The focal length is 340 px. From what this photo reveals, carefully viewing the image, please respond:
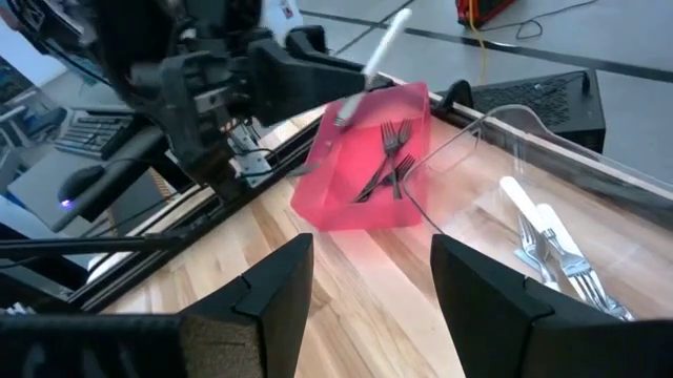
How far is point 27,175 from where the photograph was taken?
110.4 centimetres

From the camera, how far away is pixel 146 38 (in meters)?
0.27

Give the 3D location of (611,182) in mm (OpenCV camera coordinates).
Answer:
(306, -10, 381)

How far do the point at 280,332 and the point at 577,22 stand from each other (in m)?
2.58

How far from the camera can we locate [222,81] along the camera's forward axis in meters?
0.22

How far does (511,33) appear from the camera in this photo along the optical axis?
7.160 ft

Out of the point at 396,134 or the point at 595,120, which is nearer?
the point at 396,134

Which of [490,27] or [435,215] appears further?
[490,27]

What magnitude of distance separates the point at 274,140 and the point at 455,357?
566 mm

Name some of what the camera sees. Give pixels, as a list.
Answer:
- white-handled fork (384, 44)

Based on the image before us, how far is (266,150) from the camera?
72.9 cm

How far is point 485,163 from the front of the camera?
19.11 inches

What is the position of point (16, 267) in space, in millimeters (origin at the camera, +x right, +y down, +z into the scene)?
(-525, 123, 547)

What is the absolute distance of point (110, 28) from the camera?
10.10 inches

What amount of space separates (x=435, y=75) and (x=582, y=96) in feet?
4.82

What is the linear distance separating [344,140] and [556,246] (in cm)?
40.2

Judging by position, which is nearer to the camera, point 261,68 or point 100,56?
point 261,68

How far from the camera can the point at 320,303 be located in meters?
0.44
